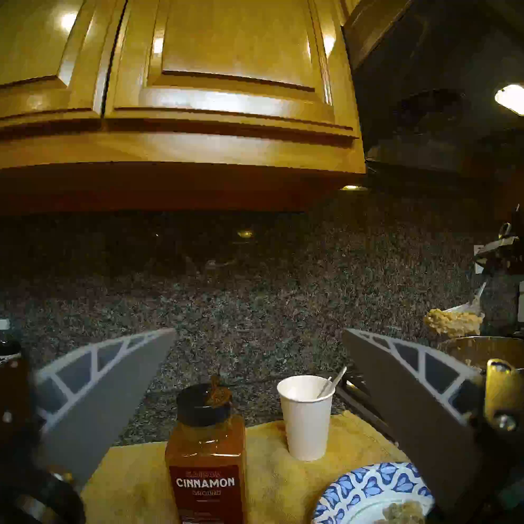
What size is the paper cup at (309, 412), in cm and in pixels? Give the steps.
True size: about 12.7 cm
Endpoints: (303, 375), (318, 458)
Apparent size = sqrt((318 - 303)^2 + (458 - 375)^2) = 84 px
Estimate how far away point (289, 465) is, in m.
0.340
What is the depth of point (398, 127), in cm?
63.6
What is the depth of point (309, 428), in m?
0.344
